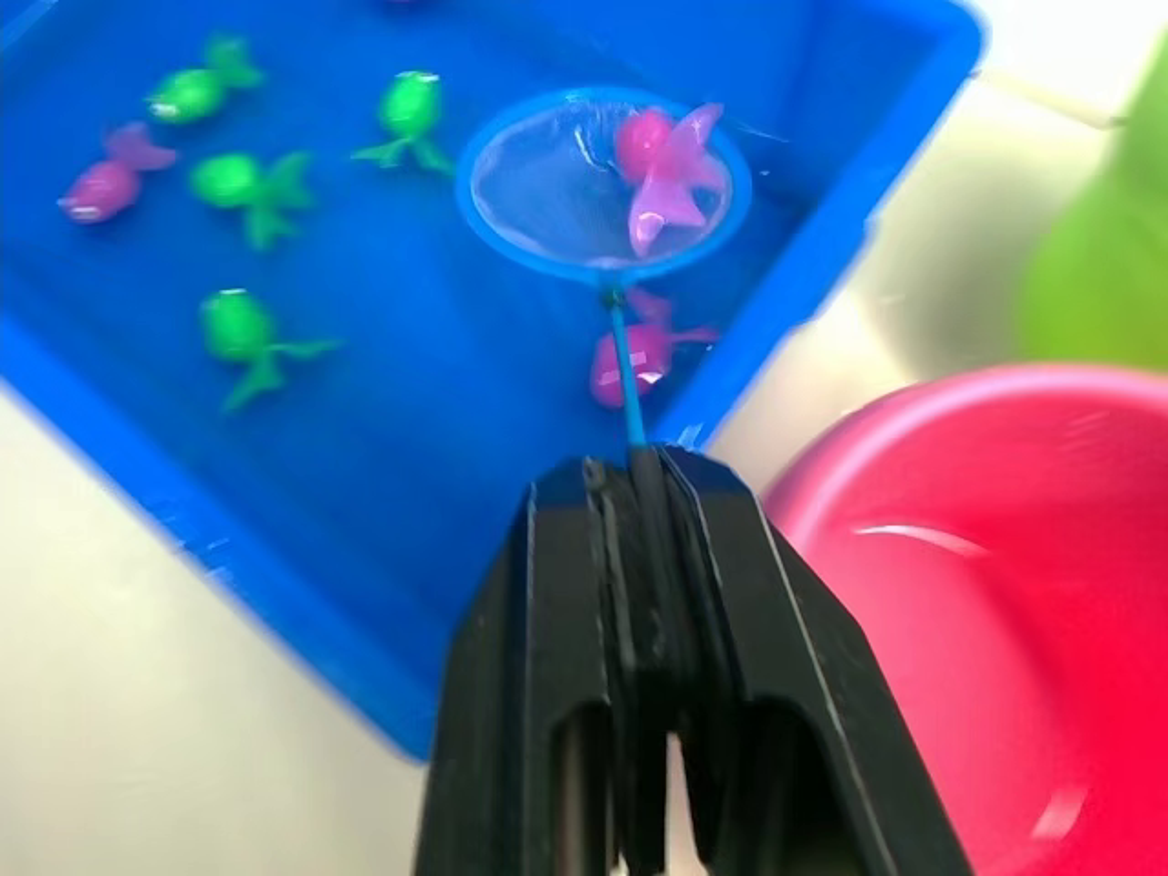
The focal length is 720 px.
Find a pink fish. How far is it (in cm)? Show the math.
Location: (106, 187)
Edge pixels: (71, 218), (148, 141)
Apparent size = √((148 − 71)² + (218 − 141)²) = 109 px
Actual size ≈ 3.6 cm
Depth = focal length × actual size ÷ apparent size = 720 × 3.6 ÷ 109 = 23.8 cm
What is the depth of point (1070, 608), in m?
0.17
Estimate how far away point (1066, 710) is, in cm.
17.5
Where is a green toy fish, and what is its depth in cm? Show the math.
Location: (229, 181)
Edge pixels: (209, 203), (311, 200)
Apparent size = √((311 − 209)² + (203 − 200)²) = 102 px
Actual size ≈ 3.2 cm
Depth = focal length × actual size ÷ apparent size = 720 × 3.2 ÷ 102 = 22.6 cm
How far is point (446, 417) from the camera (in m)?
0.21
